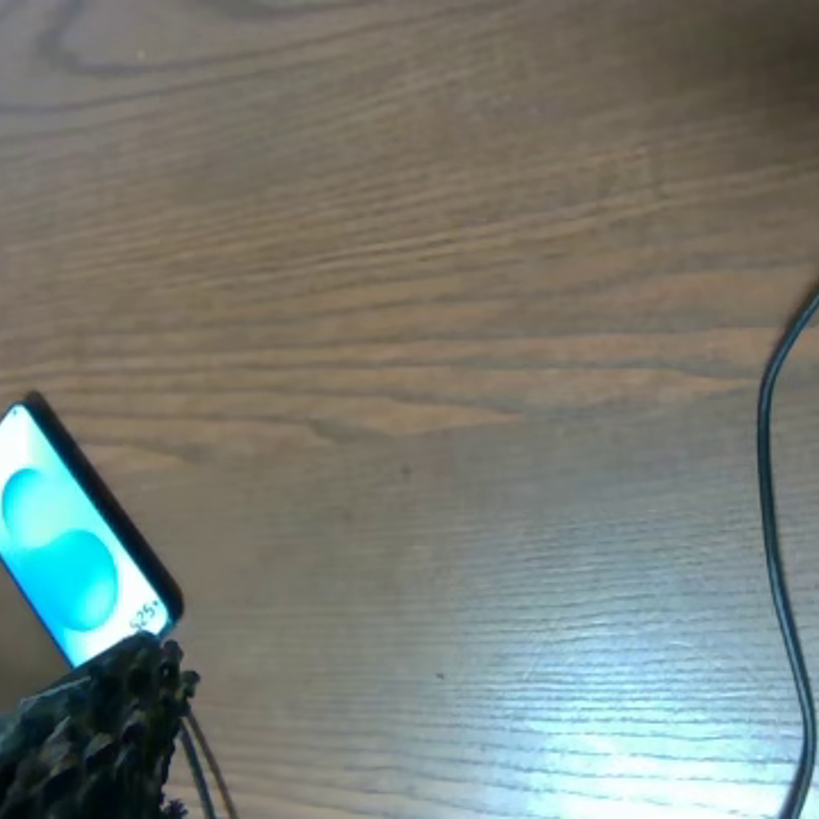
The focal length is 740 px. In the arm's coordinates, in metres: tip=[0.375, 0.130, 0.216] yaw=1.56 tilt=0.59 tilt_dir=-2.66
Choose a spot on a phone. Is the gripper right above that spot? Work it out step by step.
Phone: pixel (96, 583)
Spot straight below the gripper: (678, 533)
Offset right in the picture ≈ -0.298 m
Offset up in the picture ≈ -0.036 m
Picture right, in the arm's axes = (cos(yaw), sin(yaw)) = (cos(1.56), sin(1.56)) = (0.011, 1.000)
Picture up, in the arm's axes = (-sin(yaw), cos(yaw)) = (-1.000, 0.011)
Move = offset right * picture right + offset up * picture up = -0.298 * (0.011, 1.000) + (-0.036) * (-1.000, 0.011) = (0.033, -0.298) m
Goal = tip + move = (0.375, 0.130) + (0.033, -0.298) = (0.408, -0.168) m
Length of the move = sqrt(0.033^2 + (-0.298)^2) = 0.300 m
Lined up (within 0.02 m)? 0.300 >= 0.02, so no
